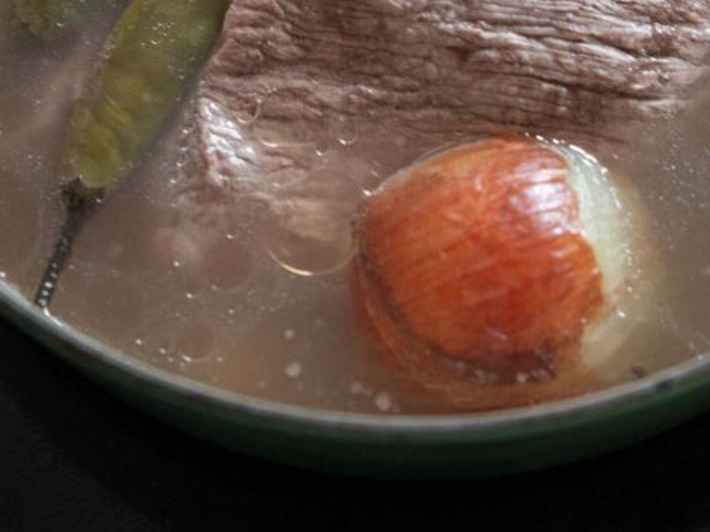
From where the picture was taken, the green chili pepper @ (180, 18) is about 52 centimeters away.
